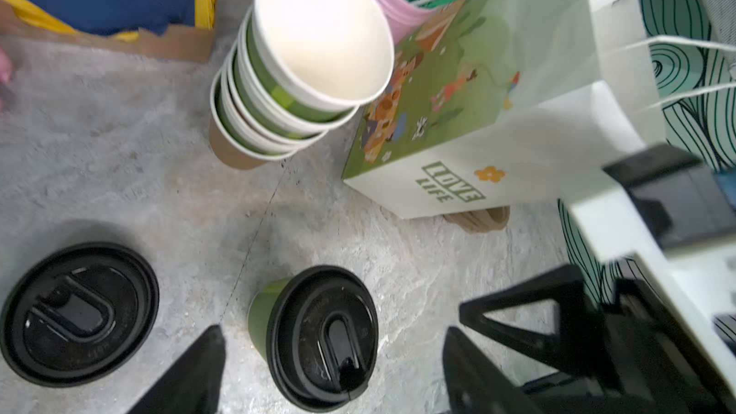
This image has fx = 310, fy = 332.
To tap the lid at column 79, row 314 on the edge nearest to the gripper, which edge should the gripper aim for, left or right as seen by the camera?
right
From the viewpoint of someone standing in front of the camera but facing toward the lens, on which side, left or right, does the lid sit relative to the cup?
right
